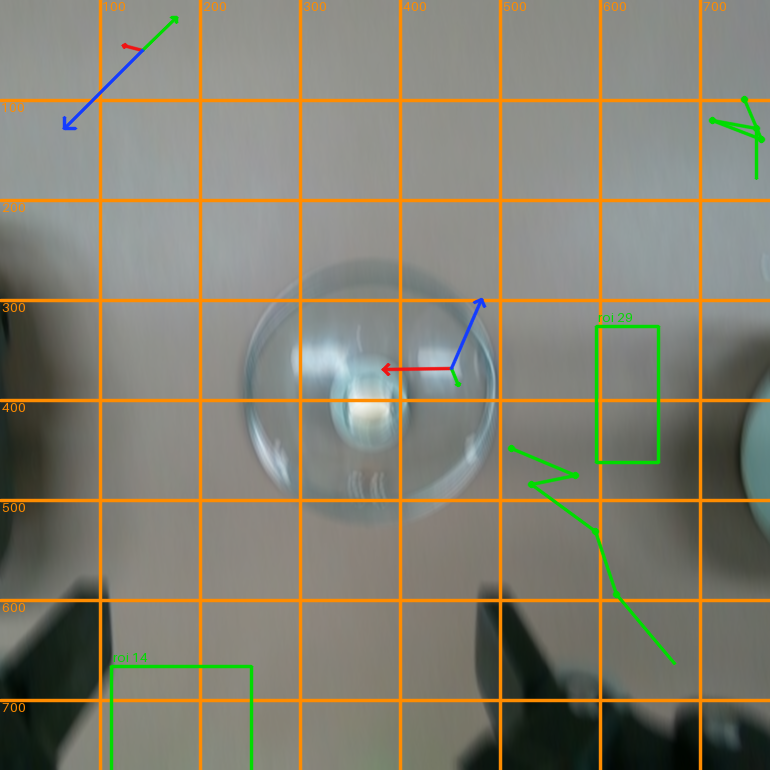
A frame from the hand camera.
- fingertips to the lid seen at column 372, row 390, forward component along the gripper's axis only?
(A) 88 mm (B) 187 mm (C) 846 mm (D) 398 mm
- (D)
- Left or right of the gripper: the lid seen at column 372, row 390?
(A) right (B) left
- (A)
